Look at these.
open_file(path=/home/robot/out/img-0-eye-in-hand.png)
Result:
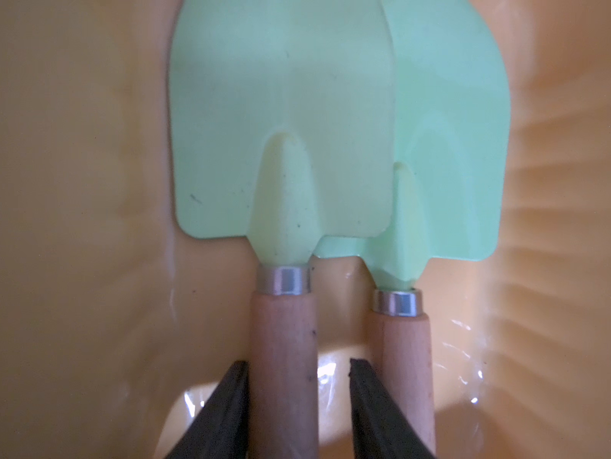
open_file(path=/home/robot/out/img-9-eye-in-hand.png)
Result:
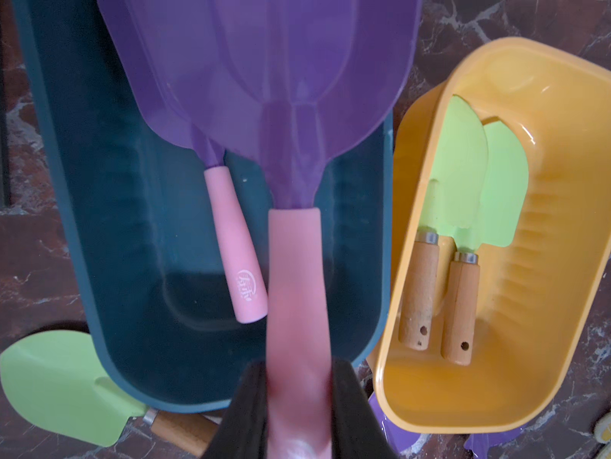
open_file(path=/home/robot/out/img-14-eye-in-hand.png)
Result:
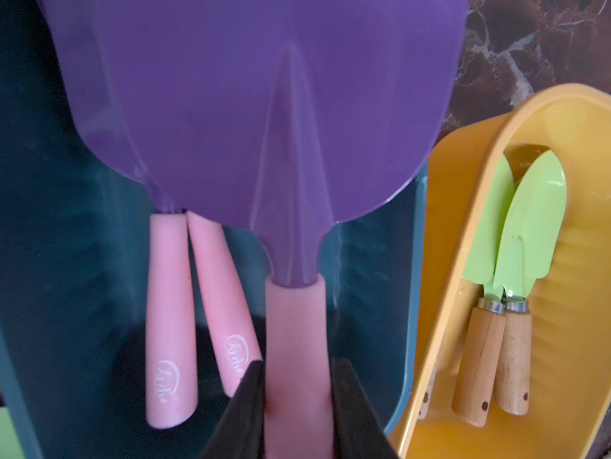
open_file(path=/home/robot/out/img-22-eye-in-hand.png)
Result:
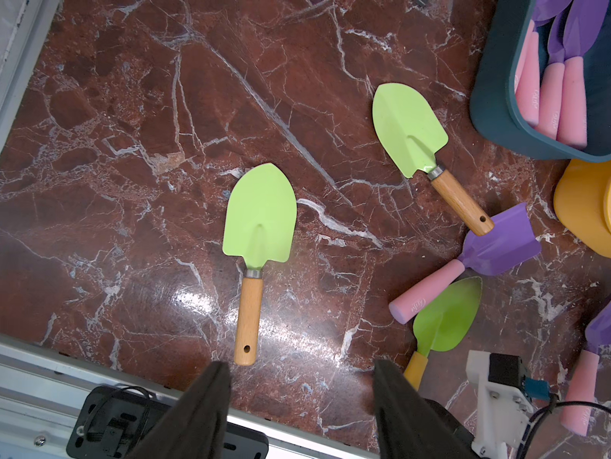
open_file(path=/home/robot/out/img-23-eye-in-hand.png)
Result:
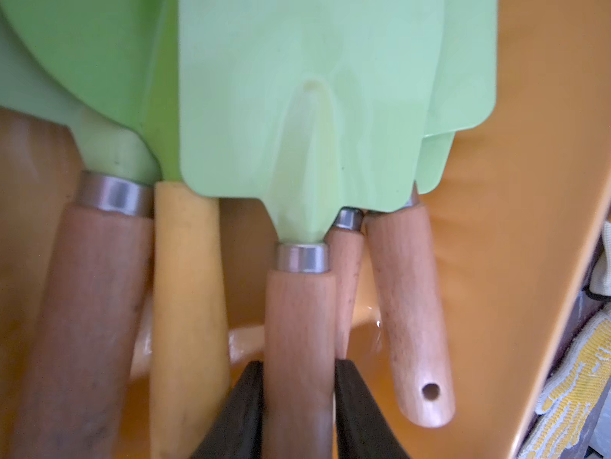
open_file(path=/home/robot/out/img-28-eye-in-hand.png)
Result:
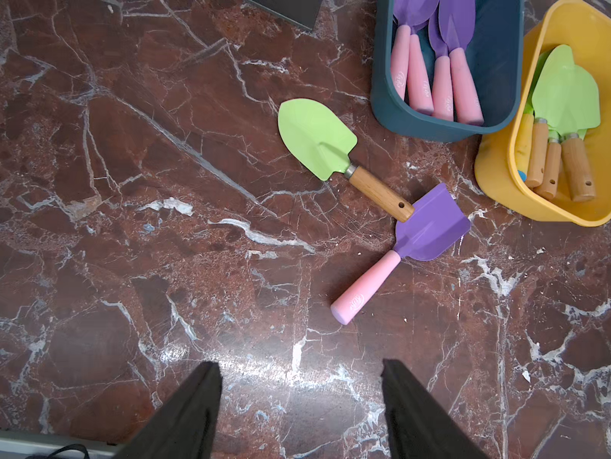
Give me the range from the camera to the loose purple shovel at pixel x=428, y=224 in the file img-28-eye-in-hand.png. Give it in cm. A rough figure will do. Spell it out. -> Thirty-three centimetres.
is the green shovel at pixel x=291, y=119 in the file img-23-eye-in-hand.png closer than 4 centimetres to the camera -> Nope.
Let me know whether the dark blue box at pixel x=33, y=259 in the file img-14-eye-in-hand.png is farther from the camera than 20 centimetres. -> Nope.
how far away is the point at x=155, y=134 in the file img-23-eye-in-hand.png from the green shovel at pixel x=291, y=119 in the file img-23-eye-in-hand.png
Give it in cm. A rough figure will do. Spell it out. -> Four centimetres.
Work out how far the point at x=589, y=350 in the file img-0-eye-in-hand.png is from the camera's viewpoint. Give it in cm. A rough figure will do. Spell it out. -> Ten centimetres.
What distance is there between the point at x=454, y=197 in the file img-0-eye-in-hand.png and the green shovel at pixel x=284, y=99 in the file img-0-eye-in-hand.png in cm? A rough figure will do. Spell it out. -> Seven centimetres.
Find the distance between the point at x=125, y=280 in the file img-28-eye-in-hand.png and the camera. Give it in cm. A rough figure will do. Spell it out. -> Twenty-seven centimetres.
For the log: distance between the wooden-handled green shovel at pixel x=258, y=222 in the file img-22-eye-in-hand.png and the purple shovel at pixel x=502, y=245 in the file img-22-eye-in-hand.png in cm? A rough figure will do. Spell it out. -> Thirty centimetres.
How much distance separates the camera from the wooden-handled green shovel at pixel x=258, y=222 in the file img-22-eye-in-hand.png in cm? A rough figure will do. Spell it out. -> Twenty-seven centimetres.
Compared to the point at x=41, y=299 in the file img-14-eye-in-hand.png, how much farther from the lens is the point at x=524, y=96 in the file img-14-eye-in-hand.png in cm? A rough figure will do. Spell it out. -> Ten centimetres.
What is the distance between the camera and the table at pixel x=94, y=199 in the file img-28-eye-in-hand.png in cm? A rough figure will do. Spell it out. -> Twenty-six centimetres.
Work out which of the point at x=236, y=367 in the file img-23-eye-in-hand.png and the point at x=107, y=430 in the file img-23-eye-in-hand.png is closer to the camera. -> The point at x=107, y=430 in the file img-23-eye-in-hand.png.
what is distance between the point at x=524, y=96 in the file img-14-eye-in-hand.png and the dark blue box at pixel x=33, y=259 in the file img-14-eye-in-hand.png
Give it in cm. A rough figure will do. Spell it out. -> Thirty-one centimetres.
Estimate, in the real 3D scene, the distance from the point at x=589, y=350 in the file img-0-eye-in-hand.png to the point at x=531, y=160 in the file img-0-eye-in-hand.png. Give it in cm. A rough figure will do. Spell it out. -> Seven centimetres.
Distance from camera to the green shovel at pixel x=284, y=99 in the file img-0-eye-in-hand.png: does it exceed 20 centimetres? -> Nope.
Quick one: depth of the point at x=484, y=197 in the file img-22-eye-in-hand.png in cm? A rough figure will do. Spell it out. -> Thirty-three centimetres.
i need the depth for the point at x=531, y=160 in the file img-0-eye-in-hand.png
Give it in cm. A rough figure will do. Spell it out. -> Eleven centimetres.
